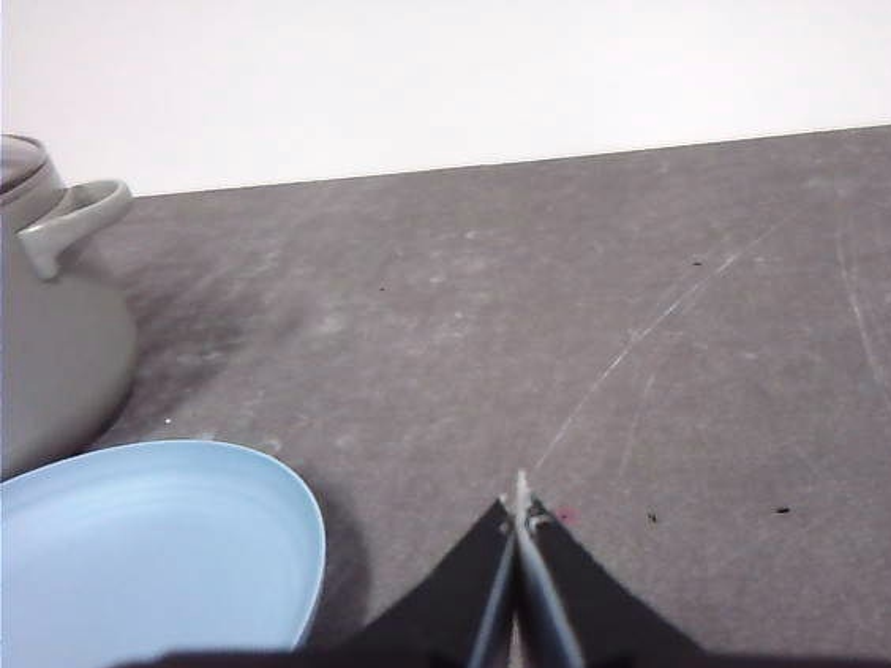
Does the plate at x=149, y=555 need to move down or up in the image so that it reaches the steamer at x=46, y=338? up
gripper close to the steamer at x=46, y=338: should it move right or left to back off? right
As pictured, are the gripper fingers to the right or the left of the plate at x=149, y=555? right
